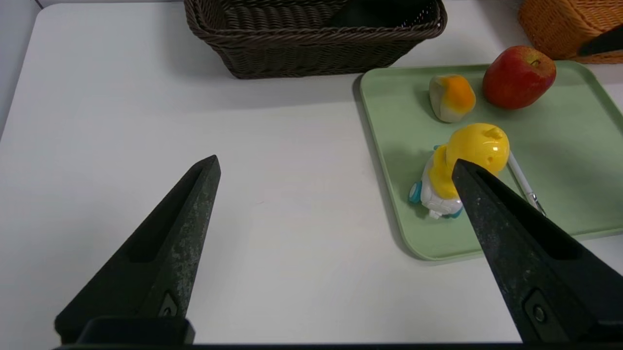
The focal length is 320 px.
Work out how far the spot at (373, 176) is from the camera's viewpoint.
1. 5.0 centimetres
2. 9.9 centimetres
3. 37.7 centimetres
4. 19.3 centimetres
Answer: 3
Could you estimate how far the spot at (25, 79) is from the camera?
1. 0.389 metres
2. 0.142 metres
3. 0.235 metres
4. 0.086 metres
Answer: 1
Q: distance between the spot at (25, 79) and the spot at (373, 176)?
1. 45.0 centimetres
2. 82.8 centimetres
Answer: 1
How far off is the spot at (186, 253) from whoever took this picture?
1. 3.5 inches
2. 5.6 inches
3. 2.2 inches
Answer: 1
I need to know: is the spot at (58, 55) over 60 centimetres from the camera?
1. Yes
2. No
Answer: 2
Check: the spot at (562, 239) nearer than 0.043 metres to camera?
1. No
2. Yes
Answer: 1
